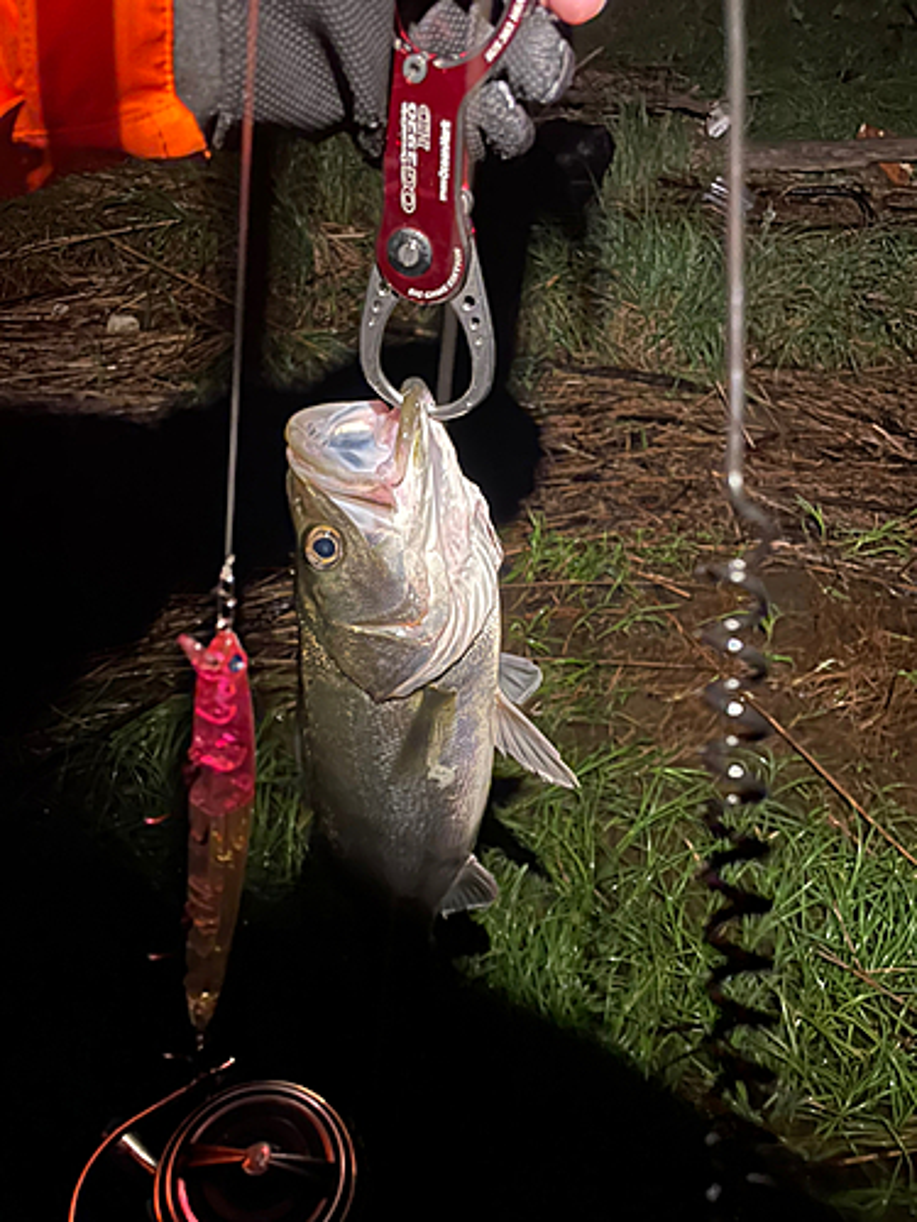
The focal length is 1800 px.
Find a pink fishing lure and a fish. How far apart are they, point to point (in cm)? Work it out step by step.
Pink fishing lure: pixel (218, 810), depth ≈ 61.7 cm
Fish: pixel (404, 653), depth ≈ 61.4 cm
Difference in the image plane ≈ 8.3 cm
Depth difference = 61.7 − 61.4 = 0.3 cm
Distance = √(difference in the image plane² + depth difference²) = √(8.3² + 0.3²) = 8.3 cm
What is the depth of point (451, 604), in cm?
60.4
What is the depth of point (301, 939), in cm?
89.1
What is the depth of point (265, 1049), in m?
0.853
